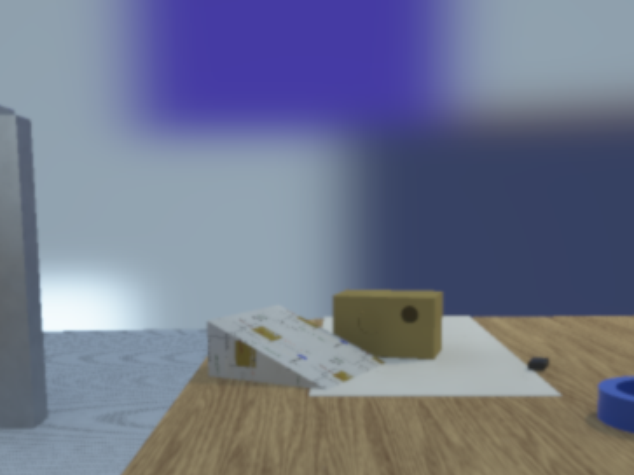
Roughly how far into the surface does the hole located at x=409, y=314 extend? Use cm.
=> 2.1 cm
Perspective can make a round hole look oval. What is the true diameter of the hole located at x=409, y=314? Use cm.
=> 1.9 cm
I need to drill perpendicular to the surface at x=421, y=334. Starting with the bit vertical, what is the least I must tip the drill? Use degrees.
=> 90°
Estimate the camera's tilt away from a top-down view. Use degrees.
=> 88°
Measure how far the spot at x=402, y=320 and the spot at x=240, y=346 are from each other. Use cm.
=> 19.4 cm
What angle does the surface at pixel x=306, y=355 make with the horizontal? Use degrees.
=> 23°
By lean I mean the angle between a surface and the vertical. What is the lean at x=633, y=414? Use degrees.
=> 0°
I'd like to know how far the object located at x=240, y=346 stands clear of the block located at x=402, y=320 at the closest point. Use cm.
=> 1.2 cm
